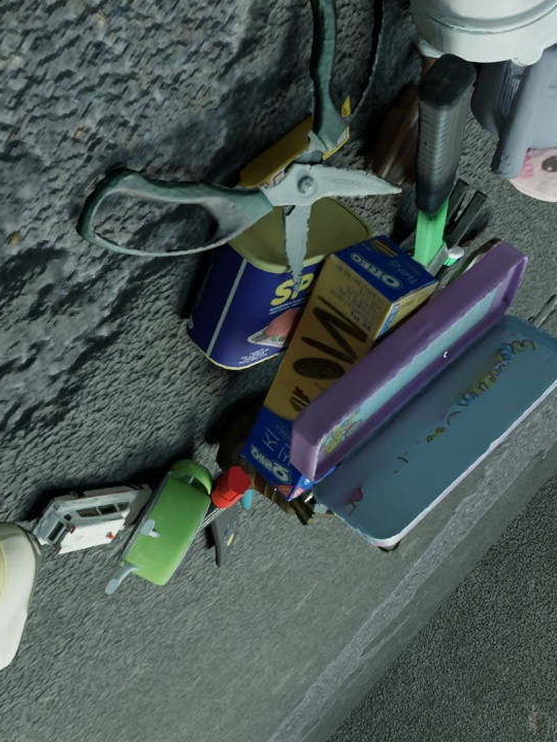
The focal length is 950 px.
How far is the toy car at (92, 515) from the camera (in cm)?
69.7
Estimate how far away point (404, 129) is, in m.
0.63
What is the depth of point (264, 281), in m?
0.61
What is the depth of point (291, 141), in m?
0.57
